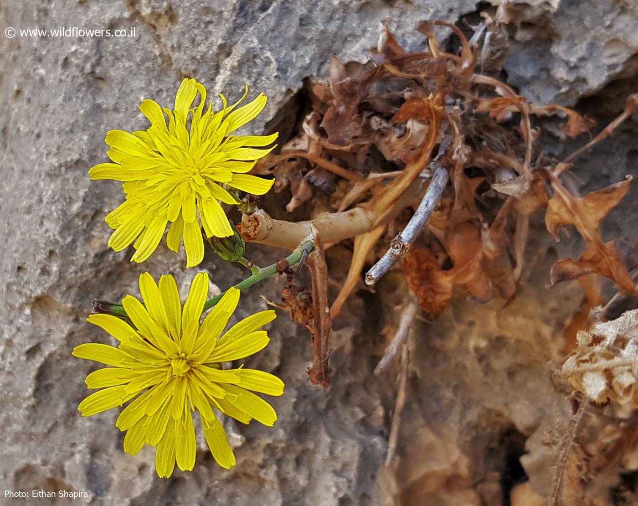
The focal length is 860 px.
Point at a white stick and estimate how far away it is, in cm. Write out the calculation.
Position in the image: (411, 225)
Edge pixels: (372, 284), (446, 169)
Span in the image = √((446 - 372)² + (284 - 169)²) = 137 px
Real span ≈ 2.1 cm
Distance from the camera = focal length × real span / span in the image = 860 × 2.1 / 137 = 13.2 cm
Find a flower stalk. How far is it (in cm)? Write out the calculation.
Position in the image: (217, 298)
Edge pixels: (92, 314), (311, 250)
Span in the image = √((311 - 92)² + (314 - 250)²) = 228 px
Real span ≈ 3.1 cm
Distance from the camera = focal length × real span / span in the image = 860 × 3.1 / 228 = 11.7 cm
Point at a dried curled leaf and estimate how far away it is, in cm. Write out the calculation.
Position in the image: (453, 278)
Edge pixels: (416, 295), (492, 242)
Span in the image = √((492 - 416)² + (295 - 242)²) = 93 px
Real span ≈ 1.6 cm
Distance from the camera = focal length × real span / span in the image = 860 × 1.6 / 93 = 14.8 cm
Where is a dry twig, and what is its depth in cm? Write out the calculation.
Position in the image: (320, 315)
Edge pixels: (316, 231), (323, 386)
Span in the image = √((323 - 316)² + (386 - 231)²) = 155 px
Real span ≈ 2.2 cm
Distance from the camera = focal length × real span / span in the image = 860 × 2.2 / 155 = 12.2 cm
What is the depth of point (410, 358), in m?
0.162
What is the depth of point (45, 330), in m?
0.155
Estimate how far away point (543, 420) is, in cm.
15.7
